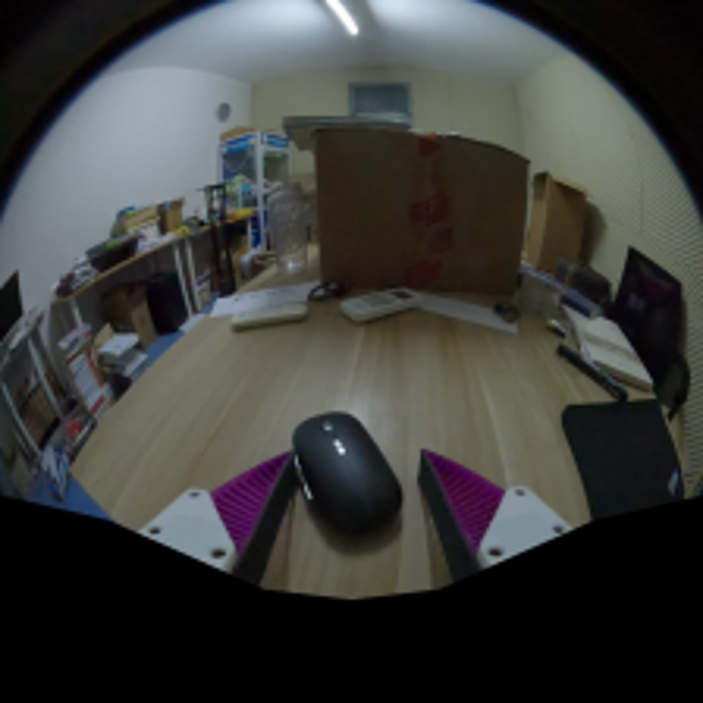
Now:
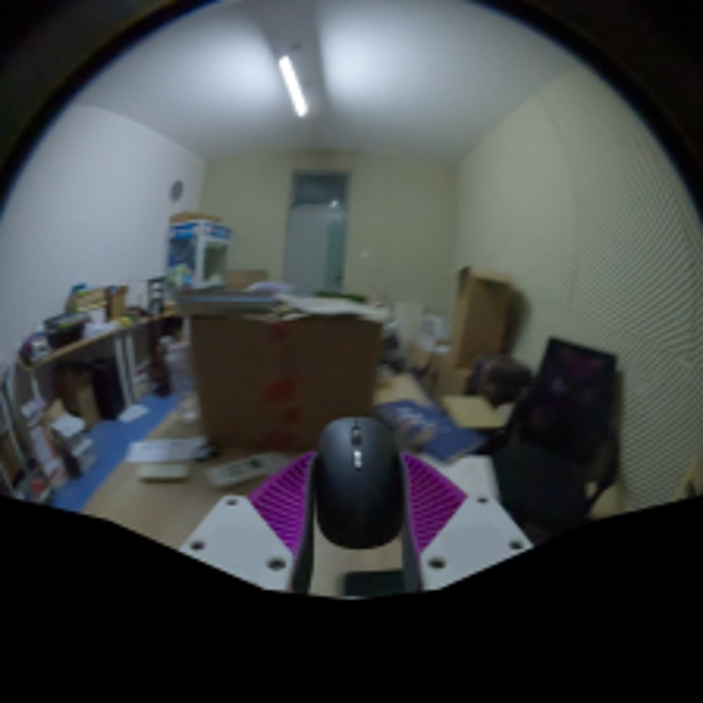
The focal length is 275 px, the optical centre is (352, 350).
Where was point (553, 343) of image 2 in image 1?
[632, 255]
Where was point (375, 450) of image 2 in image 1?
moved
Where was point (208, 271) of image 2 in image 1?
[269, 179]
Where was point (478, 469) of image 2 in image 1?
[612, 328]
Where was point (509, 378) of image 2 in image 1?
[591, 285]
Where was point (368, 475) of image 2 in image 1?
moved
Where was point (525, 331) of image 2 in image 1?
[600, 244]
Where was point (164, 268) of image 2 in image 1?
[220, 182]
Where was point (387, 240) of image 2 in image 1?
hidden
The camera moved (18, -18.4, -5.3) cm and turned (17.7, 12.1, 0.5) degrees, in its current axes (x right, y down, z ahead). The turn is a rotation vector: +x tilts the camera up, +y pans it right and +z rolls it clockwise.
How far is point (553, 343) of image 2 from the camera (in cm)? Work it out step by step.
Match in image 1: (632, 255)
Lens distortion: too large to triangulate
Estimated depth ≈ 107.6 cm
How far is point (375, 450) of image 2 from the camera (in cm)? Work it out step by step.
Match in image 1: it moved, so can't triangulate
Estimated depth ≈ 14.3 cm
